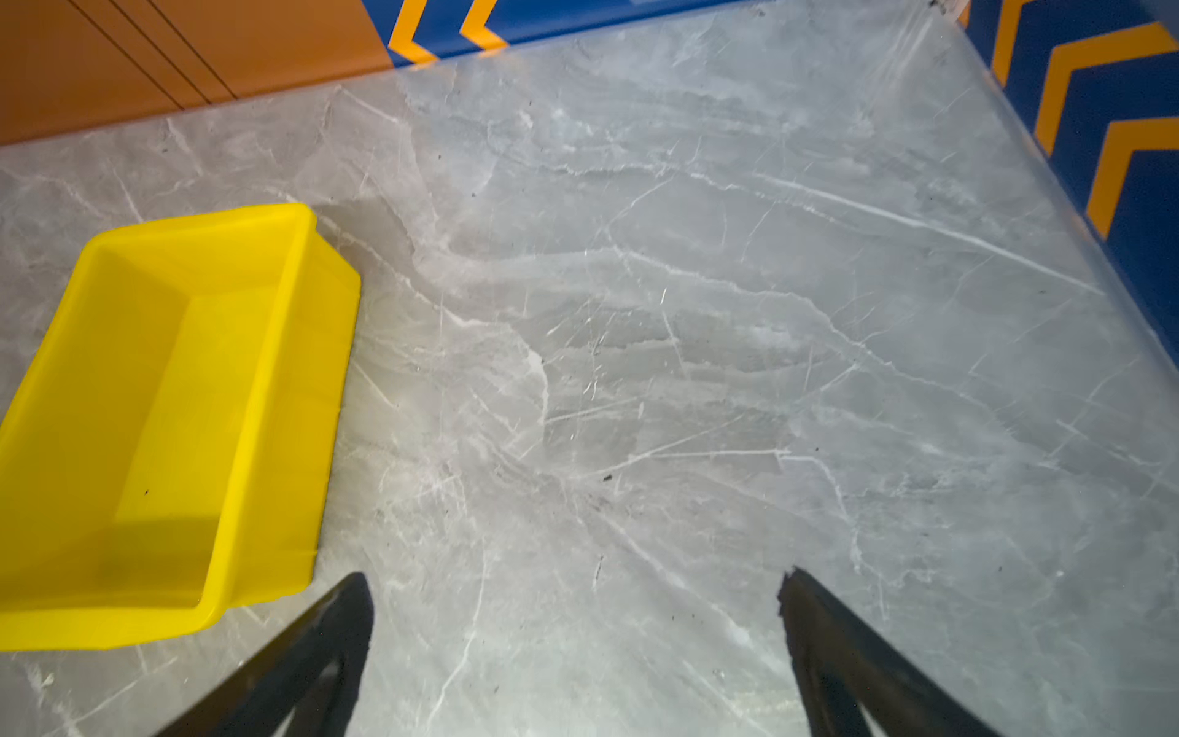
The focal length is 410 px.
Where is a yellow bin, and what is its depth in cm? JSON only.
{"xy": [169, 425], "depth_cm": 32.0}
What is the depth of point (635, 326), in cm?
30.3
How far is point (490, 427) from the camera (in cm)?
29.0
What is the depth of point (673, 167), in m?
0.350
